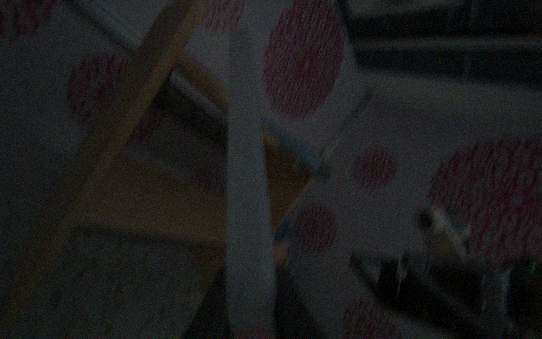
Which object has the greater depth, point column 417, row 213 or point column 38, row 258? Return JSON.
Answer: {"value": "point column 417, row 213"}
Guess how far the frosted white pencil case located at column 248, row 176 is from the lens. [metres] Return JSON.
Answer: {"value_m": 0.08}
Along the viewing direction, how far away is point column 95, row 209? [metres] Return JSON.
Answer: {"value_m": 0.25}
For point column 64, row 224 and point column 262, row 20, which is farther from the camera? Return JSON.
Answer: {"value": "point column 262, row 20"}
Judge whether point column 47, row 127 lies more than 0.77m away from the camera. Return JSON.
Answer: {"value": false}
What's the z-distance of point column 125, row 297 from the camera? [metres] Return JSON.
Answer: {"value_m": 0.39}
